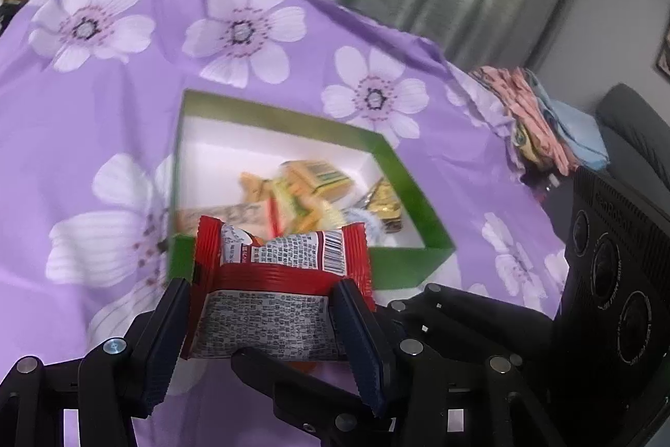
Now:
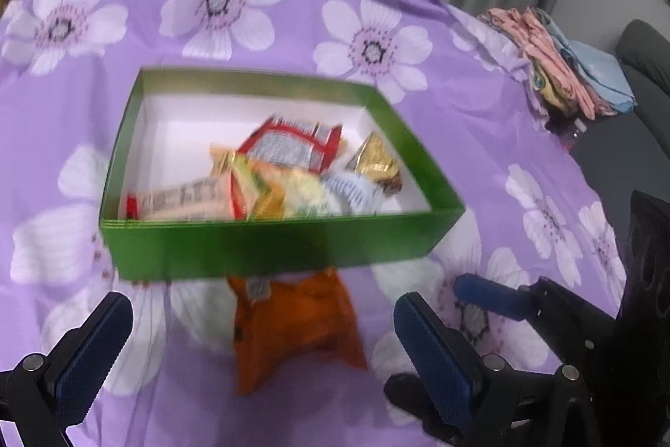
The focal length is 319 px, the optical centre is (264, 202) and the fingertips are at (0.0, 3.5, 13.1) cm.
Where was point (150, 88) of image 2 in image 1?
[190, 108]
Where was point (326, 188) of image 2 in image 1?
[347, 220]
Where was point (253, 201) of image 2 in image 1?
[289, 222]
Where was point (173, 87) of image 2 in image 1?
[208, 111]
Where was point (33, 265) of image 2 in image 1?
[75, 266]
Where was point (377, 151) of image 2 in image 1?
[385, 194]
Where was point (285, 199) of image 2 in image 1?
[319, 222]
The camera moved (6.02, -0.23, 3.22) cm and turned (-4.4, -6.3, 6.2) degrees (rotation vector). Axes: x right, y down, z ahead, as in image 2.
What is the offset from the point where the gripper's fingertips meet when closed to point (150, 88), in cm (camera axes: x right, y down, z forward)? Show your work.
Match in image 1: (190, 108)
Lens distortion: too large to triangulate
Depth by eye ≈ 30.1 cm
Right of the camera ≈ -11.8 cm
Down from the camera ≈ -11.9 cm
Offset = (right, down, depth) - fingertips = (-11.8, -11.9, 30.1) - (0.0, 3.5, 13.1) = (-11.8, -15.4, 17.0) cm
Between the fingers? no
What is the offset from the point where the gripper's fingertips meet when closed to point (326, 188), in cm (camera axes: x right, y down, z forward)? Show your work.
Match in image 1: (347, 220)
Lens distortion: small
With the camera's turn undone = (347, 220) rotated by (4.4, 6.3, -6.2) degrees = (386, 184)
Parallax in x = 386 - 326 = 60 px
Pixels from centre = 386 - 264 = 122 px
Depth = (focal length · move right - pixels from centre · move ahead) / parallax = (319 · 6.02 - 122 · 3.22) / 60 = (1920.38 - 392.84) / 60 = 1527.54 / 60 = 25.5 cm
Right of the camera = (x - centre x) · depth / focal length = (326 - 264) · 25.5 / 319 = 5.0 cm
Down from the camera = (y - centre y) · depth / focal length = (188 - 202) · 25.5 / 319 = -1.1 cm
Offset = (right, down, depth) - fingertips = (5.0, -1.1, 25.5) - (0.0, 3.5, 13.1) = (5.0, -4.6, 12.4) cm
Between the fingers? no
